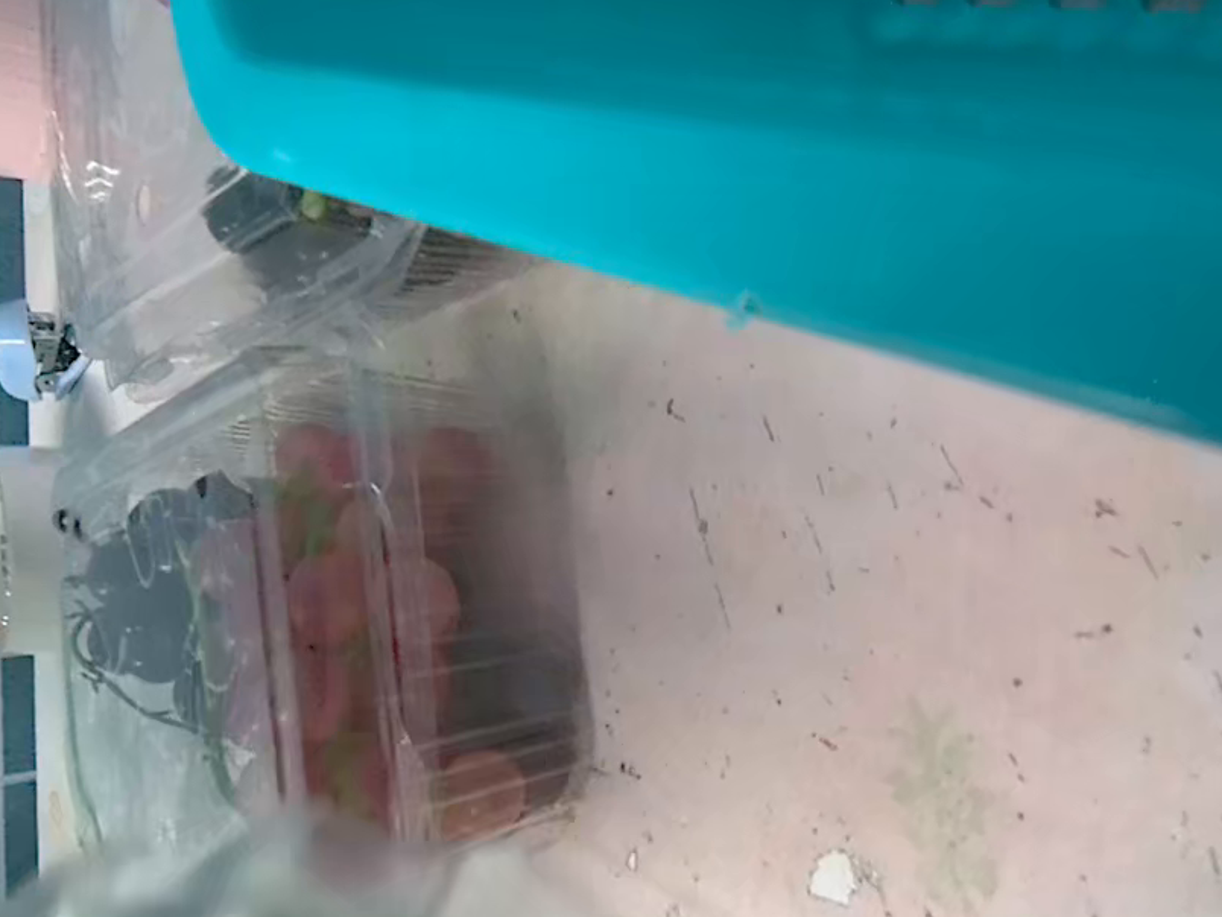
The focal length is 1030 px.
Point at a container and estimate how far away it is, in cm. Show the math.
Position in the image: (319, 592)
Edges: (295, 349), (335, 808)
Size in the image = √((335 - 295)² + (808 - 349)²) = 461 px
Physical size ≈ 9.3 cm
Depth = focal length · physical size / size in the image = 1030 · 9.3 / 461 = 20.8 cm
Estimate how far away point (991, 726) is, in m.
0.181
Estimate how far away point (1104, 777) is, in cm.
16.8
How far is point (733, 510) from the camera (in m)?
0.220
